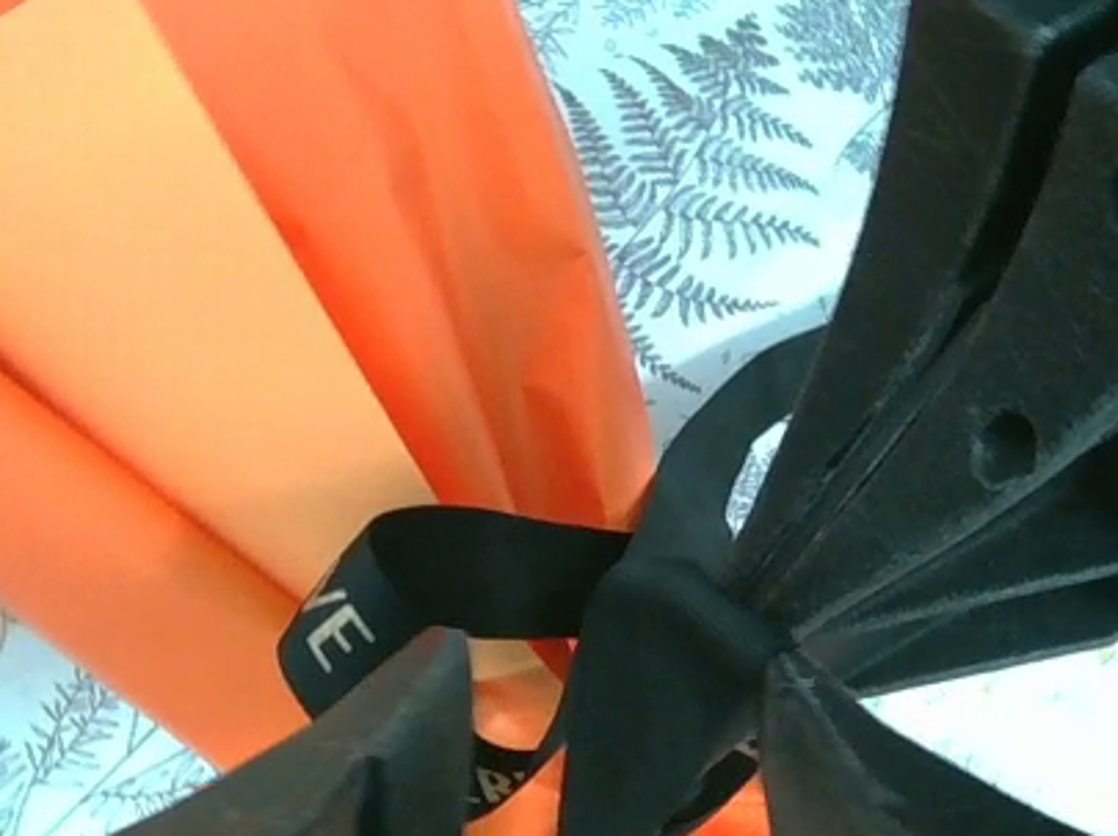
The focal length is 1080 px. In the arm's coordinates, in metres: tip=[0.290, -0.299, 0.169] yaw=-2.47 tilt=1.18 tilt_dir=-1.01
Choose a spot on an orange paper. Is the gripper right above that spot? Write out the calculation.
Orange paper: at (45, 166)
Going straight down, the gripper lands at: (581, 676)
Offset right in the image ≈ -0.090 m
Offset up in the image ≈ 0.079 m
Image right, in the arm's axes = (cos(yaw), sin(yaw)) = (cos(-2.47), sin(-2.47)) = (-0.783, -0.622)
Image up, in the arm's axes = (-sin(yaw), cos(yaw)) = (0.622, -0.783)
Move = offset right × image right + offset up × image up = -0.090 × (-0.783, -0.622) + 0.079 × (0.622, -0.783) = (0.120, -0.006) m
Target = tip + move = (0.290, -0.299) + (0.120, -0.006) = (0.410, -0.305) m
Length of the move = √(0.120² + (-0.006)²) = 0.120 m
Lined up (within 0.02 m)? 0.120 ≥ 0.02, so no
